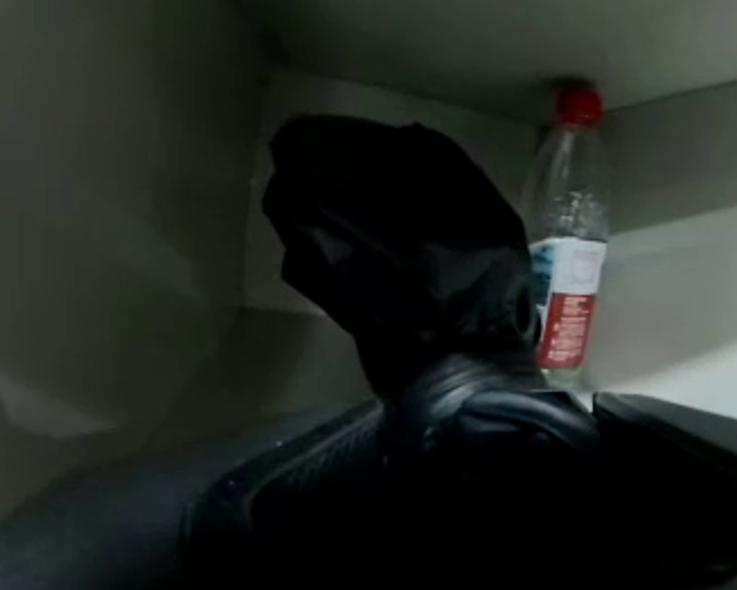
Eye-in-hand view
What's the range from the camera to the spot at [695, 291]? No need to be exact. approx. 14cm
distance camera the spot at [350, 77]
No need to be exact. approx. 28cm
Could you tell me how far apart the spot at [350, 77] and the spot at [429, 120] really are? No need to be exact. approx. 8cm
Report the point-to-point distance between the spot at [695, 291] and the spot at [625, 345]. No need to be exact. approx. 7cm
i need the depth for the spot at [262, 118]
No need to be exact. approx. 30cm
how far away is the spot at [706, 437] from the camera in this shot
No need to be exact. approx. 5cm
